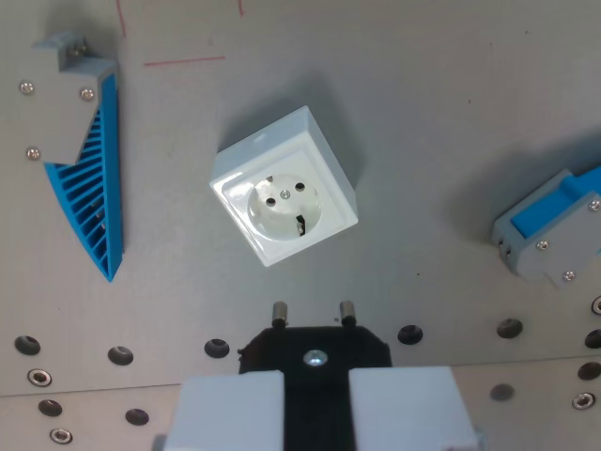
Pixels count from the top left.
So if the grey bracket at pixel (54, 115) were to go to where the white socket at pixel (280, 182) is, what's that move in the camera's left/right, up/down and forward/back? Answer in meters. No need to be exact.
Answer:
right 0.11; down 0.03; forward 0.02
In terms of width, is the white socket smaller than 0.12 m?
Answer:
yep
